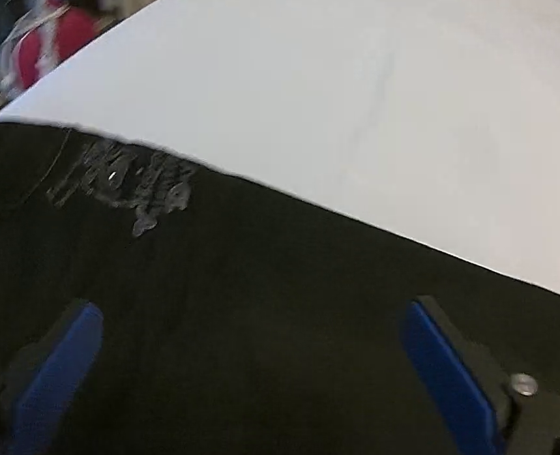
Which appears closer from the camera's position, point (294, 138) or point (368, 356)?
point (368, 356)

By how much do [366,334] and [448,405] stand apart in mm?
172

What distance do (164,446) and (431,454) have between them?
161 mm

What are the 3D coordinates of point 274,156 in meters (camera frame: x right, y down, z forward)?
(-0.005, -0.063, 0.354)

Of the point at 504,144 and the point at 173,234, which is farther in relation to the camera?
the point at 504,144

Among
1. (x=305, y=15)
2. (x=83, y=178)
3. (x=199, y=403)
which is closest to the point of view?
(x=199, y=403)

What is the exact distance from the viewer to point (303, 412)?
0.23 metres

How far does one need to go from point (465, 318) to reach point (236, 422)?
17.7 centimetres

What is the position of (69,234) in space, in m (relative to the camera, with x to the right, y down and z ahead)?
(-0.162, 0.008, 0.282)

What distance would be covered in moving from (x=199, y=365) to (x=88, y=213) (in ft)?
0.50

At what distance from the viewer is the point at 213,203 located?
0.31 meters

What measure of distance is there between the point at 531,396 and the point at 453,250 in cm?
25.5

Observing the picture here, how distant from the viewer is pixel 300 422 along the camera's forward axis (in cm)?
22.3

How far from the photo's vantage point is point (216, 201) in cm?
31.6

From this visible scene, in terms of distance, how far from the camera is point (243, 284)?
0.909 ft

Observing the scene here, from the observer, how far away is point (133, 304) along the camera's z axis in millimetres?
258

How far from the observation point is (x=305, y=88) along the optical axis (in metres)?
0.42

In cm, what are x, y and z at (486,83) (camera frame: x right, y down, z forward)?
(29.4, -19.3, 48.6)

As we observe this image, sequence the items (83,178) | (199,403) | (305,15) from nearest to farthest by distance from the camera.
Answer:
(199,403)
(83,178)
(305,15)

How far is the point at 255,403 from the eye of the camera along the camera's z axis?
0.23 metres

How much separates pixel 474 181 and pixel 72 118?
1.343ft

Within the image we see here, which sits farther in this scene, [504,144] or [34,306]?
[504,144]

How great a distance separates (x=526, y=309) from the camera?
28.2 centimetres
